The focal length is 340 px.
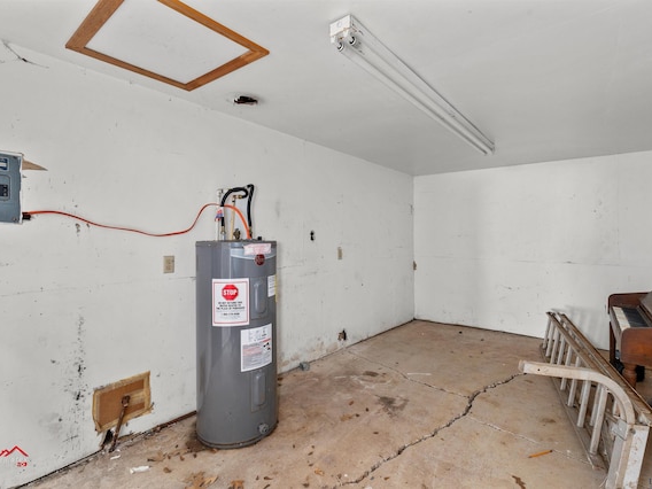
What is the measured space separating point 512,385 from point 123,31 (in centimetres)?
355

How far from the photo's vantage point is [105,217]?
201 centimetres

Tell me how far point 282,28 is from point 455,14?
0.74 m

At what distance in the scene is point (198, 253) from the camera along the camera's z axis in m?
2.17

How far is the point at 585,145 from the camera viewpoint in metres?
3.33

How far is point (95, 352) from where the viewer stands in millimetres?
1978

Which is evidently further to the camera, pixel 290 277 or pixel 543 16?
pixel 290 277

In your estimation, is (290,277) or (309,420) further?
(290,277)

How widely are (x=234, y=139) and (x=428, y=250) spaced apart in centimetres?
335

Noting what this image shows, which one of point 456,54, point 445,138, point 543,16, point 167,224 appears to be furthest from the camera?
point 445,138

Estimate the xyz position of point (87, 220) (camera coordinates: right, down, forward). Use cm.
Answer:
(-135, -13, 195)

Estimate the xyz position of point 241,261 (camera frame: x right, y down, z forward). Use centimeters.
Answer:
(-50, 10, 202)

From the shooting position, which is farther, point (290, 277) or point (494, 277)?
point (494, 277)

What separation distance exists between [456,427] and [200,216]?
7.51ft

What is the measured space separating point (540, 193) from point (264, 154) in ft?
11.1

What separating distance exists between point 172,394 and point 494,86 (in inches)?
114

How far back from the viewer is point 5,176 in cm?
168

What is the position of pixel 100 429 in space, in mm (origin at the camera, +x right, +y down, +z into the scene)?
(-1304, 1074, 1981)

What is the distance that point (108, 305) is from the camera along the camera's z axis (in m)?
2.03

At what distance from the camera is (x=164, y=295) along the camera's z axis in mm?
2267

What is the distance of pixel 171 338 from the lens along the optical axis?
2300 millimetres

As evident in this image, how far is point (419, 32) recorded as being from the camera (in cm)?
153

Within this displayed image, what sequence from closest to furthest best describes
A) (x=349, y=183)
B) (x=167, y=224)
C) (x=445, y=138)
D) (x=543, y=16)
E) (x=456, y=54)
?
(x=543, y=16), (x=456, y=54), (x=167, y=224), (x=445, y=138), (x=349, y=183)
